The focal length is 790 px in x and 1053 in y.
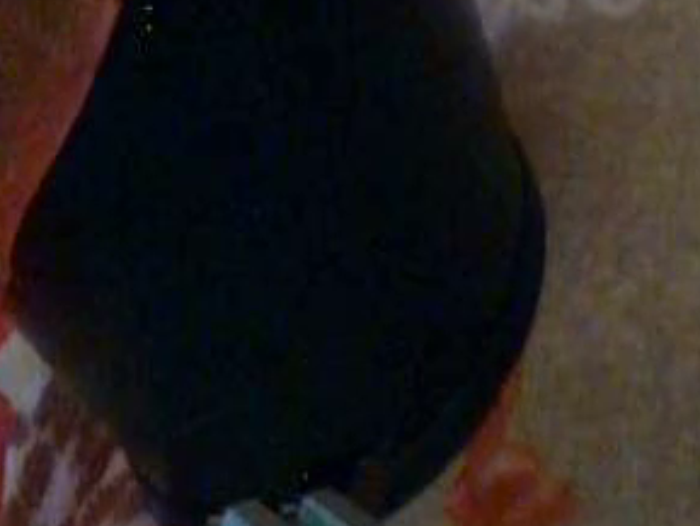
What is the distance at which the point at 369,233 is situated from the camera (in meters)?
0.296

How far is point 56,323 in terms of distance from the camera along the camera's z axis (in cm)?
30.9

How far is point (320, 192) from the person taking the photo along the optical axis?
0.281m

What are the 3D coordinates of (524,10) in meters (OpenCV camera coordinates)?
(0.110, -0.120, 0.487)

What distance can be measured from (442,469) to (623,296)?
0.100 m

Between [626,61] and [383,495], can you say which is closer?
[383,495]

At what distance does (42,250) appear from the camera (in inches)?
11.20

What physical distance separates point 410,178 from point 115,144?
101 millimetres

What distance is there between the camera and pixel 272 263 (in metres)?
0.286

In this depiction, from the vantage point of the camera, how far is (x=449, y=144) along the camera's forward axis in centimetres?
31.3

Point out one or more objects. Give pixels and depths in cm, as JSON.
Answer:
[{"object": "trash bin", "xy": [291, 221], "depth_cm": 28.1}]

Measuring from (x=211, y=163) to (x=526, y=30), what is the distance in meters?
0.272

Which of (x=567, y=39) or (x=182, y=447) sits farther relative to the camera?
(x=567, y=39)

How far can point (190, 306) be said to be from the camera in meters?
0.292

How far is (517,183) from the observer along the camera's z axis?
372 mm

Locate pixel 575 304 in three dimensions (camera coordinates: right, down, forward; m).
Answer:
(0.104, 0.015, 0.357)

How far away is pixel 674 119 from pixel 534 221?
0.288 feet

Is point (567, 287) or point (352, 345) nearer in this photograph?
point (352, 345)
